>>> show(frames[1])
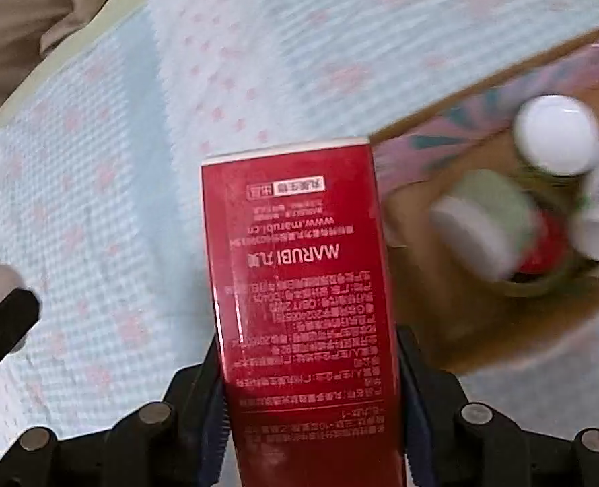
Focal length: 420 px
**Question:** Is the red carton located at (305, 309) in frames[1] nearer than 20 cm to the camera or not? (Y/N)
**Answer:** Y.

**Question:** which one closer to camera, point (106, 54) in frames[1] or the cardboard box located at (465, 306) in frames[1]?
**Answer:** That would be the cardboard box located at (465, 306) in frames[1].

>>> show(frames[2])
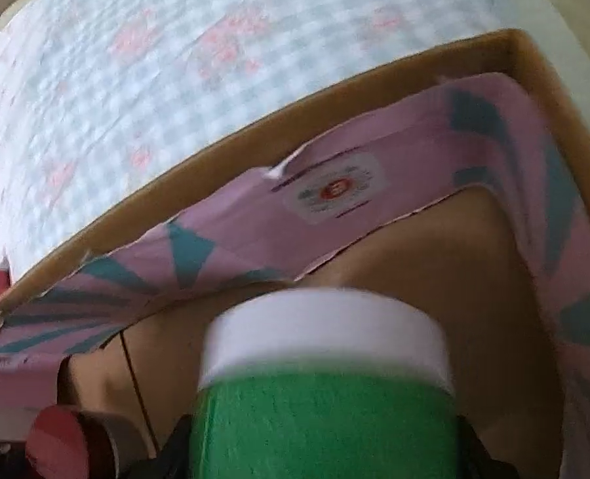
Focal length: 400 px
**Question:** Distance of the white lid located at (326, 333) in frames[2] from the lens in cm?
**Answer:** I'd estimate 9 cm.

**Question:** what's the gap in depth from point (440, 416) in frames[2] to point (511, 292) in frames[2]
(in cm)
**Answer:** Close to 6 cm.

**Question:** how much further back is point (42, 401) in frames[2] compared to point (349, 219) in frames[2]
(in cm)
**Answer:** Roughly 7 cm farther from the camera.

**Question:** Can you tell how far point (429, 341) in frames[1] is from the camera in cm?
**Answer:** The depth is 33 cm.

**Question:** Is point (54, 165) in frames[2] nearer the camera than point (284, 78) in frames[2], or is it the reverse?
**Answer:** That's point (284, 78) in frames[2].

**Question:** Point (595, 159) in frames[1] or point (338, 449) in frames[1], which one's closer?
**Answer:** Closer: point (338, 449) in frames[1]

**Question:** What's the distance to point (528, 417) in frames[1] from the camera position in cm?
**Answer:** I'd estimate 28 cm.

